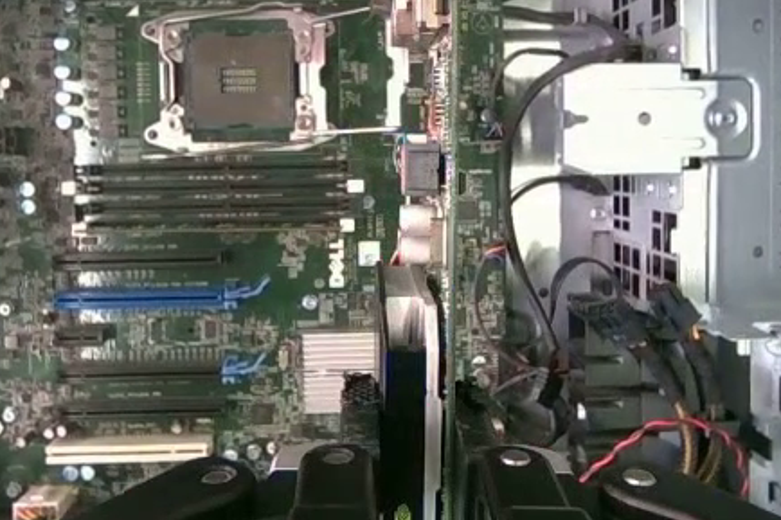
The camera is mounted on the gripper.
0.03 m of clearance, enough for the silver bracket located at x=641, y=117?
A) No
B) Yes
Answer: A
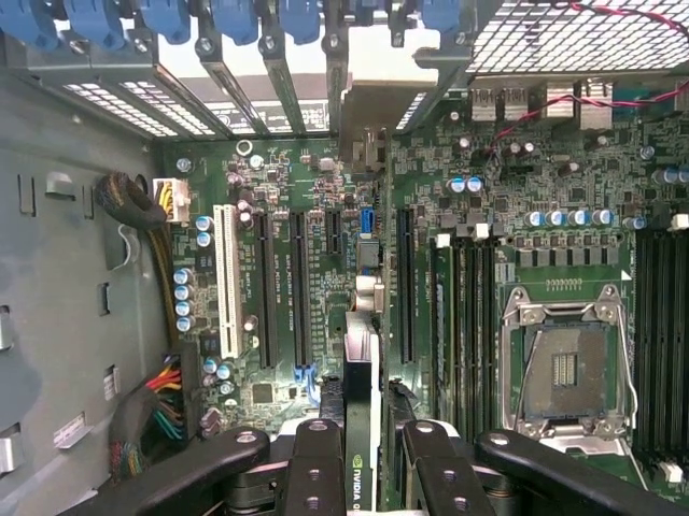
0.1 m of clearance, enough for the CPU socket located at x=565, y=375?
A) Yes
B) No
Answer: A
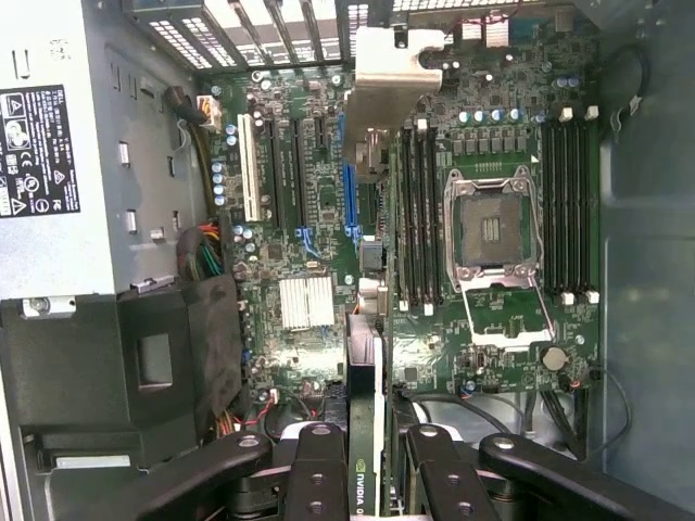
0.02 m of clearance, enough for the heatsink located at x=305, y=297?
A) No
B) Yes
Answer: A
